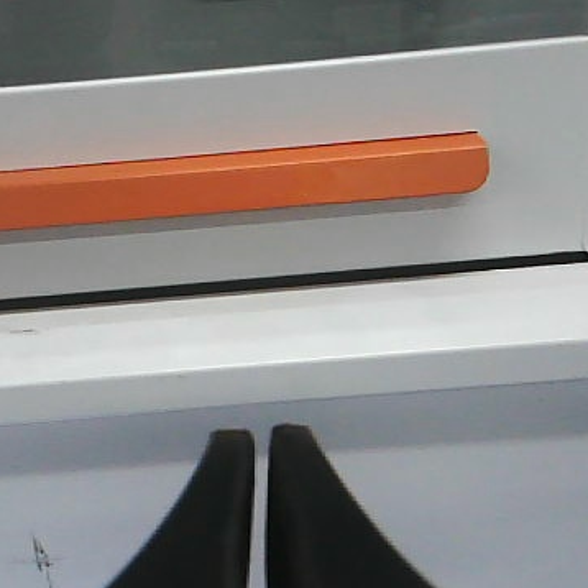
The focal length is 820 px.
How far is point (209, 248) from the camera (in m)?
0.389
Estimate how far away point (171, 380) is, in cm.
36.8
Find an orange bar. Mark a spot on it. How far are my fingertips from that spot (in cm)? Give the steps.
Where the fingertips would meet: at (263, 487), depth ≈ 12.0 cm
Orange bar: at (450, 163), depth ≈ 37.0 cm
Ahead = object depth − fingertip depth = 37.0 − 12.0 = 25.0 cm
Right of the fingertips ≈ 8.4 cm
Down from the fingertips ≈ -8.4 cm
Total distance = √(ahead² + right² + down²) = √(25.0² + 8.4² + (-8.4)²) = 27.7 cm
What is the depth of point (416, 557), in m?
0.442
